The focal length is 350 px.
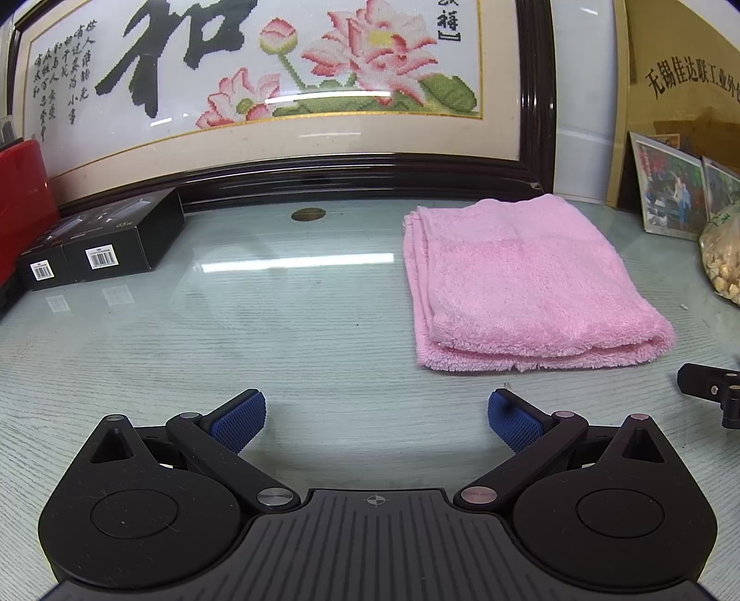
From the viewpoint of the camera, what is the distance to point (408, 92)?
1.028ft

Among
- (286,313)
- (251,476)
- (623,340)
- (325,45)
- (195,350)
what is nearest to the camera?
(251,476)

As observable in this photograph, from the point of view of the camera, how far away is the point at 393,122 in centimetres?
32.8

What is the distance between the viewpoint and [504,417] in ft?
0.405

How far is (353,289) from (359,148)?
0.622ft

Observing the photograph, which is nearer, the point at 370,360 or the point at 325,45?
the point at 370,360

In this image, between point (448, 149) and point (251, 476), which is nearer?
point (251, 476)

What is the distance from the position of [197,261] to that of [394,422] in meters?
0.221

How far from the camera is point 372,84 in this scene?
0.309 meters

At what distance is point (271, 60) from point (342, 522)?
406 mm

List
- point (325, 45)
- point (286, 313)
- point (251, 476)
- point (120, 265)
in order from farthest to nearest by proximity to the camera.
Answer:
point (325, 45)
point (120, 265)
point (286, 313)
point (251, 476)

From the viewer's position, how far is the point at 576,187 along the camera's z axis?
1.376ft

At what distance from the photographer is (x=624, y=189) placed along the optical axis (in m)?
0.371

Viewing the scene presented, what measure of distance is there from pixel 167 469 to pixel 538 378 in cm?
17.6

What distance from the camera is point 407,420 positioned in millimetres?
157

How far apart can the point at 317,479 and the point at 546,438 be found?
0.095 meters

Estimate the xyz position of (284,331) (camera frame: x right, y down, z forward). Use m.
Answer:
(-0.056, 0.011, 0.203)

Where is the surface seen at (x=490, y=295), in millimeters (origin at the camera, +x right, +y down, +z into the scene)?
(64, -10, 188)

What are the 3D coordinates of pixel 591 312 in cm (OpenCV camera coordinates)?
(11.6, 0.0, 16.2)

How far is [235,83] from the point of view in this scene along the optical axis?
298 mm

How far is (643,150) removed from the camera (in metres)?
0.327

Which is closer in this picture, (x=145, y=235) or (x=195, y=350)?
(x=195, y=350)

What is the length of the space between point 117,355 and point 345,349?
15.7 cm
